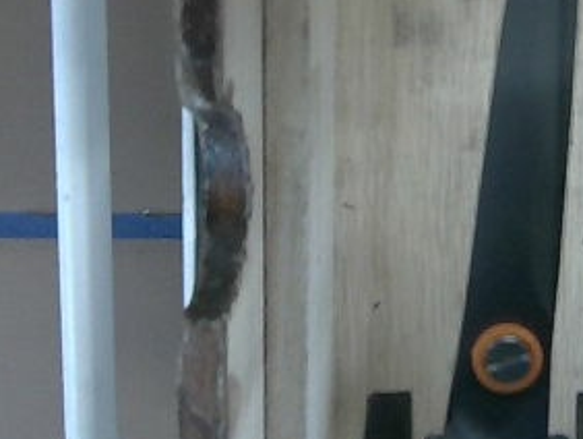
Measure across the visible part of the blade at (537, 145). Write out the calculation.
Real size: about 1.2 cm
Edge pixels: (486, 142), (566, 148)
Size in the image = sqrt((566 - 486)^2 + (148 - 142)^2) = 80 px
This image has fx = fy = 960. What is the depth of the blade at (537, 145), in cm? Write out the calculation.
Depth = focal length * real size / size in the image = 960 * 1.2 / 80 = 14.4 cm
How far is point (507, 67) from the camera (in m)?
0.144
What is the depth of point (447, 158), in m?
0.242
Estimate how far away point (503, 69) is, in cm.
14.4
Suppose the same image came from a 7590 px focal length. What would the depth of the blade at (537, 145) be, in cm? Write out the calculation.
Depth = focal length * real size / size in the image = 7590 * 1.2 / 80 = 113.8 cm
